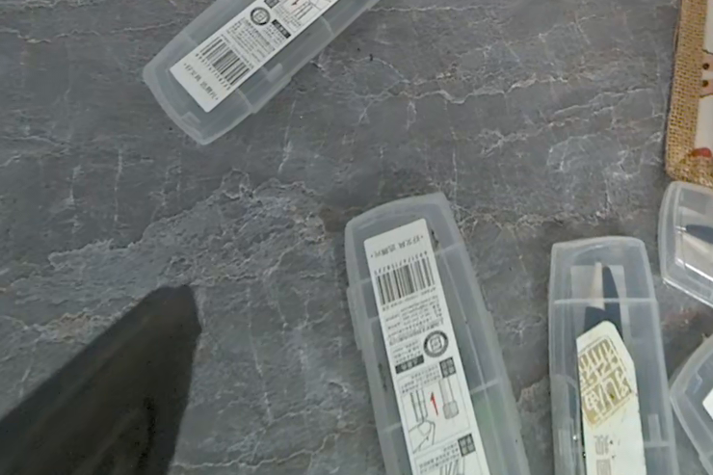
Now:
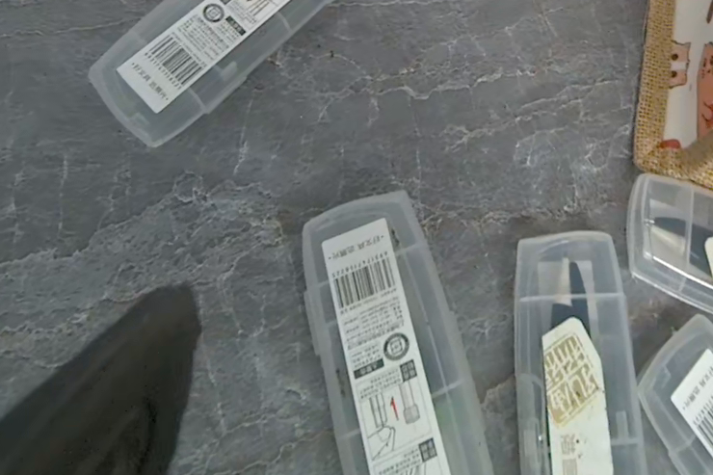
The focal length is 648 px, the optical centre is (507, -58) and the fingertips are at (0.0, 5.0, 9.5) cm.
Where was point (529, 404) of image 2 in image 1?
[563, 404]
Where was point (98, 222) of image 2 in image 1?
[151, 215]
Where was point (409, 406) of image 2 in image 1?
[449, 402]
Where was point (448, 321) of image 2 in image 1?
[485, 320]
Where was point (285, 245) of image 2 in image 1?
[328, 242]
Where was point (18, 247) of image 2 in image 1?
[77, 237]
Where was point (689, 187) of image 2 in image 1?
out of view
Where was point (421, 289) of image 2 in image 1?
[459, 289]
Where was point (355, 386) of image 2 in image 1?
[396, 381]
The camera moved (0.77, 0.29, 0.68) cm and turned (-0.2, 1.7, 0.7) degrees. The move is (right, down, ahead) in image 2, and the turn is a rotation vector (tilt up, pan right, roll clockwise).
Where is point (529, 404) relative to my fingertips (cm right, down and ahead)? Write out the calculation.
In image 1: (563, 404)
Lens distortion: small
With the camera's turn undone = (563, 404) rotated by (0.2, -1.7, -0.7) degrees = (549, 399)
Parallax in x = 549 − 529 = 20 px
Pixels from centre = 549 − 507 = 42 px
Depth = (focal length × move right − pixels from centre × move ahead) / parallax = (648 × 0.77 − 42 × 0.68) / 20 = (498.96 − 28.56) / 20 = 470.4 / 20 = 23.5 cm
Right of the camera ≈ 0.8 cm
Down from the camera ≈ 15.7 cm
From the fingertips = (right, down, depth) − fingertips = (0.8, 15.7, 23.5) − (0.0, 5.0, 9.5) = (0.8, 10.7, 14.0) cm
Between the fingers? no
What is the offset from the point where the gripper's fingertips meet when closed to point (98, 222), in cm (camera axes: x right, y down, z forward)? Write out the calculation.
In image 1: (151, 215)
Lens distortion: small
With the camera's turn undone = (151, 215) rotated by (0.2, -1.7, -0.7) degrees = (130, 221)
Parallax in x = 130 − 98 = 32 px
Pixels from centre = 130 − 507 = -377 px
Depth = (focal length × move right − pixels from centre × move ahead) / parallax = (648 × 0.77 − (-377) × 0.68) / 32 = (498.96 − (-256.36)) / 32 = 755.32 / 32 = 23.6 cm
Right of the camera ≈ -14.9 cm
Down from the camera ≈ 9.5 cm
From the fingertips = (right, down, depth) − fingertips = (-14.9, 9.5, 23.6) − (0.0, 5.0, 9.5) = (-14.9, 4.5, 14.1) cm
Between the fingers? no
